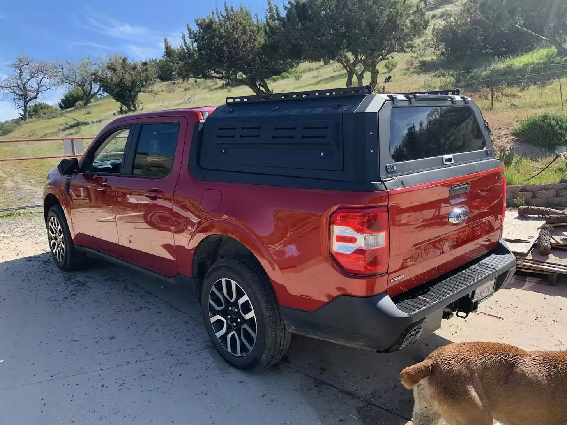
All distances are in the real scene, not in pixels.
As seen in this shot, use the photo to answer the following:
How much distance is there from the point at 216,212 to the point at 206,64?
28691 millimetres

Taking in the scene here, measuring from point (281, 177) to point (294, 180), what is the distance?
0.40 feet

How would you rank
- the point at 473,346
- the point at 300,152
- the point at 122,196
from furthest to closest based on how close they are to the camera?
1. the point at 122,196
2. the point at 300,152
3. the point at 473,346

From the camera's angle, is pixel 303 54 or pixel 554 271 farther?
pixel 303 54

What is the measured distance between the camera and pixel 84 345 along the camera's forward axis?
12.4 ft

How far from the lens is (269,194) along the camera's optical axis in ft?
9.16

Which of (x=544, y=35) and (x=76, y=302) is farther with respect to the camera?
(x=544, y=35)

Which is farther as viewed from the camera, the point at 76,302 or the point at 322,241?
the point at 76,302

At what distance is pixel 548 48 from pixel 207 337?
32186 millimetres

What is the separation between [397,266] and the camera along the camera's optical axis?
2.54 m

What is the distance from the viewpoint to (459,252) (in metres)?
3.04

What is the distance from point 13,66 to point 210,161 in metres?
67.9

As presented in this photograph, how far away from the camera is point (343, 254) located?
2.45m

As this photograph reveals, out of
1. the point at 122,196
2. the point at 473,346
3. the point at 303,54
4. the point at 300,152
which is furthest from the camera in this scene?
the point at 303,54

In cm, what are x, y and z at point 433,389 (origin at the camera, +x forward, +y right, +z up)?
(217, 74, -88)

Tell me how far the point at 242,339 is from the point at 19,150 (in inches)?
930

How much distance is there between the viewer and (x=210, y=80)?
4744 cm

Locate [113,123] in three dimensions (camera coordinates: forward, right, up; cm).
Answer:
(448, -173, 91)

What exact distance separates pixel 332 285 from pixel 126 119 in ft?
9.45

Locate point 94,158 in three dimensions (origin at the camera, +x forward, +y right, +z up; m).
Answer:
(4.75, -2.03, 0.58)

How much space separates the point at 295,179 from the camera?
272 centimetres

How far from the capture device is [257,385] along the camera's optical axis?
314 centimetres

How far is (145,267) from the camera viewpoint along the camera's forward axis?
4.08 metres
